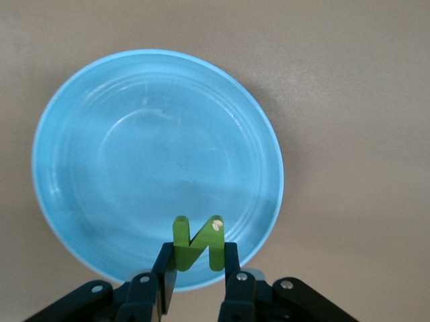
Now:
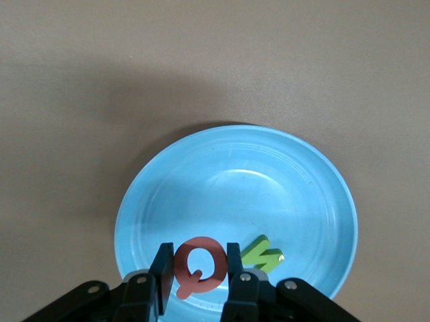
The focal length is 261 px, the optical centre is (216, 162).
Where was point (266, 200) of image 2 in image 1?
[191, 141]
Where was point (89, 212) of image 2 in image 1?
[18, 159]
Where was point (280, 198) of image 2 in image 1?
[206, 138]
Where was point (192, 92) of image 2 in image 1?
[104, 27]
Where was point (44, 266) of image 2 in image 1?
out of view
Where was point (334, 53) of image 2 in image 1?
out of view
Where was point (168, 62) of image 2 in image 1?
out of view
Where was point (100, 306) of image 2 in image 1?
on the gripper
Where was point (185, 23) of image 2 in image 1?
out of view
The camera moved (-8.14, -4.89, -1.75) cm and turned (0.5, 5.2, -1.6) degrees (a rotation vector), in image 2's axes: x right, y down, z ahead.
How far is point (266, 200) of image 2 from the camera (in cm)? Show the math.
Match in image 1: (191, 141)
Lens distortion: small
Without the rotation = (191, 141) rotated by (-0.5, -5.2, 1.6) degrees = (167, 142)
Parallax in x = 167 - 266 = -99 px
Pixels from centre = 167 - 216 = -49 px
Depth = (focal length * move right - pixels from centre * move ahead) / parallax = (261 * (-8.14) - (-49) * (-1.75)) / (-99) = (-2124.54 - 85.75) / (-99) = -2210.29 / (-99) = 22.3 cm
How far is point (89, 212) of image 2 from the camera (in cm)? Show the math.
Match in image 1: (18, 159)
Lens distortion: small
Without the rotation = (18, 159) rotated by (-0.5, -5.2, 1.6) degrees = (-22, 155)
Parallax in x = -22 - 89 = -111 px
Pixels from centre = -22 - 216 = -238 px
Depth = (focal length * move right - pixels from centre * move ahead) / parallax = (261 * (-8.14) - (-238) * (-1.75)) / (-111) = (-2124.54 - 416.5) / (-111) = -2541.04 / (-111) = 22.9 cm
